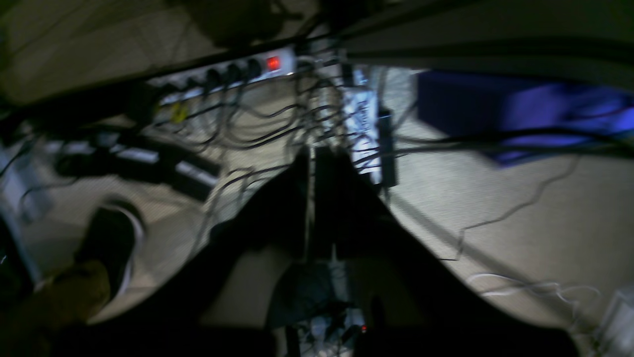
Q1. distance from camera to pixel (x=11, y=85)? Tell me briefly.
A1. Its depth is about 335 mm.

